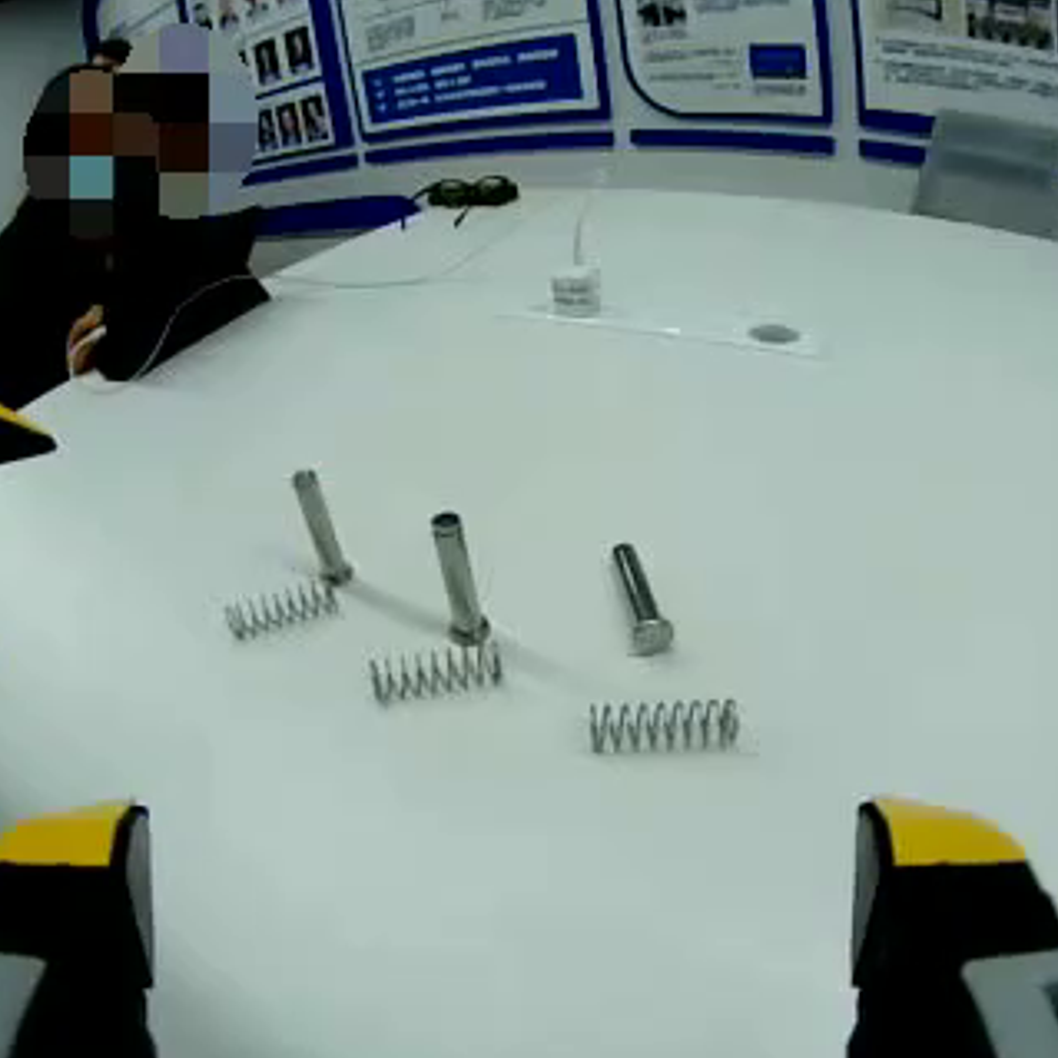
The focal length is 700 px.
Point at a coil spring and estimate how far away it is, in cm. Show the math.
Pixel: (422, 674)
Endpoints: (374, 681), (502, 663)
Size in pixels = √((502 - 374)² + (681 - 663)²) = 129 px
Actual size ≈ 5.1 cm
Depth = focal length × actual size / size in pixels = 700 × 5.1 / 129 = 27.7 cm
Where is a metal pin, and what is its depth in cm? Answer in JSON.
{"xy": [306, 479], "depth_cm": 30.1}
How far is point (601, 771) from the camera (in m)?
0.222
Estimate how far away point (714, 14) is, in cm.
173.9
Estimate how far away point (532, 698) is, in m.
0.253
